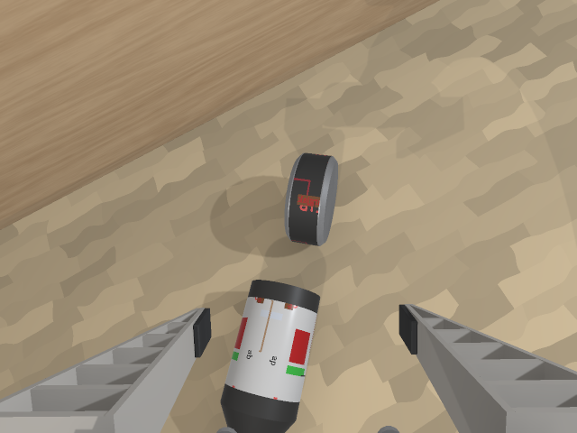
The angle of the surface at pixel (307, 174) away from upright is 84 degrees.
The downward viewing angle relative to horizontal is 66 degrees.
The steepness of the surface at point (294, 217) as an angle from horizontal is 48 degrees.
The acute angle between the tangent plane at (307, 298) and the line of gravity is 40 degrees.
